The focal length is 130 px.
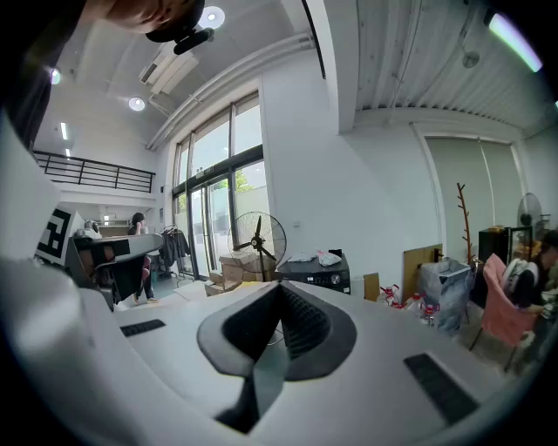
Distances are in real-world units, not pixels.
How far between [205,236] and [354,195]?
11.503 feet

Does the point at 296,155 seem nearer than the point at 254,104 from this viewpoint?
Yes

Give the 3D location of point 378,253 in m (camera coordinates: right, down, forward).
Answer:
(1.371, 0.474, 1.561)

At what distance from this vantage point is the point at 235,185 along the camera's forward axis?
9.587 ft

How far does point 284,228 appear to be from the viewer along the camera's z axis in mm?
2073

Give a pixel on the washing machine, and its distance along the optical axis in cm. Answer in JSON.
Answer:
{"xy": [318, 272], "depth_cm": 99.8}

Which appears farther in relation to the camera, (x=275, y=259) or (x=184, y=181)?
(x=184, y=181)

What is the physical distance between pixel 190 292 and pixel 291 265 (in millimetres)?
2869

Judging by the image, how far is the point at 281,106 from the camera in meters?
2.060

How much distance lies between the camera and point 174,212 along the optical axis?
403.8 centimetres

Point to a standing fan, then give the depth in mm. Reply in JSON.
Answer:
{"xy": [258, 242], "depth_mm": 1891}

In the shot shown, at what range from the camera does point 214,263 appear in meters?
3.169

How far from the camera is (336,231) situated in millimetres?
1787

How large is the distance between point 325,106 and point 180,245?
4778 millimetres

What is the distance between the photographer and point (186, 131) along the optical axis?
11.878 feet

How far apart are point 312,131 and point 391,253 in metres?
2.183

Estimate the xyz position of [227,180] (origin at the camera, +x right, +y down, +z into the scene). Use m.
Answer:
(-1.293, -0.954, 2.999)

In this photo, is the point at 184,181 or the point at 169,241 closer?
the point at 169,241

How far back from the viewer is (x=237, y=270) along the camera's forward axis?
7.031ft
